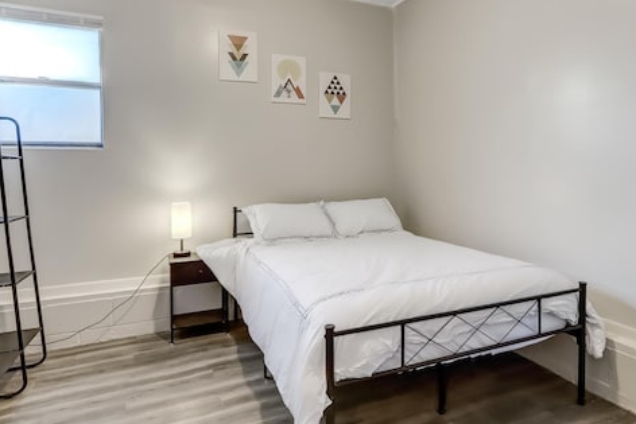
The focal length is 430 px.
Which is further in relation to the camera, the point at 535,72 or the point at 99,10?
the point at 99,10

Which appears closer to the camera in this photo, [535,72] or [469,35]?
[535,72]

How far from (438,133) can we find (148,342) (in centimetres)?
264

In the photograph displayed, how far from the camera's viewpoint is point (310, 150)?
369 cm

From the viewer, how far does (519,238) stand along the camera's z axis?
8.58 ft

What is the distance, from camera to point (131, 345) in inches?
120

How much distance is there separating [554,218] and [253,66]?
2.50 m

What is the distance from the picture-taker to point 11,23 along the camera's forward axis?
3004 mm

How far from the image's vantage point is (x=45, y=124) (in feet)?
10.1

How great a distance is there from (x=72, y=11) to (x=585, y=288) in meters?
3.59

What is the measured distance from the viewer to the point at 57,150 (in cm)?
306

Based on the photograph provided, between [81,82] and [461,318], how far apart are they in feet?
9.73

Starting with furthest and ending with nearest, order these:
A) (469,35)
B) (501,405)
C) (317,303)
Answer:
(469,35) > (501,405) > (317,303)

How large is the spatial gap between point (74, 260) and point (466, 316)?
8.77 ft

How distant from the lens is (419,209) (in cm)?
367

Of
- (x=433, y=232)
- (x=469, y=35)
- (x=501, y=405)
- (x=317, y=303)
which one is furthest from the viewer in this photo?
(x=433, y=232)

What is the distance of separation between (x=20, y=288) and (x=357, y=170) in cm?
262

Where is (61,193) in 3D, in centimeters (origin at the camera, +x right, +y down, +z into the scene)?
(-173, -13, 308)

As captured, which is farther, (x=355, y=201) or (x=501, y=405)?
(x=355, y=201)

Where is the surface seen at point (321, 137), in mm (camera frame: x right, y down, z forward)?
(41, -649, 3710)

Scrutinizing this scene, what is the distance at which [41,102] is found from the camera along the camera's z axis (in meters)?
3.07

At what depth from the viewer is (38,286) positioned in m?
3.04

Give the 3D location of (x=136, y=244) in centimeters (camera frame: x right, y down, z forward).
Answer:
(-131, 23, 327)
